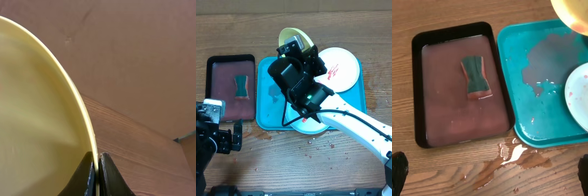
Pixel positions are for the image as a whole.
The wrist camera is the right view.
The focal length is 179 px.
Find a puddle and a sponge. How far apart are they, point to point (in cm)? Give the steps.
Puddle: pixel (515, 156), depth ≈ 34.0 cm
Sponge: pixel (476, 79), depth ≈ 37.3 cm
Offset across the image ≈ 16.9 cm
Depth offset = 37.3 − 34.0 = 3.3 cm
Total distance = √(offset across the image² + depth offset²) = √(16.9² + 3.3²) = 17.2 cm
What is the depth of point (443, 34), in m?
0.424
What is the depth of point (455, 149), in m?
0.349
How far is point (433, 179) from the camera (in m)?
0.329
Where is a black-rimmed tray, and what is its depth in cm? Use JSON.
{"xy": [419, 93], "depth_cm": 37.8}
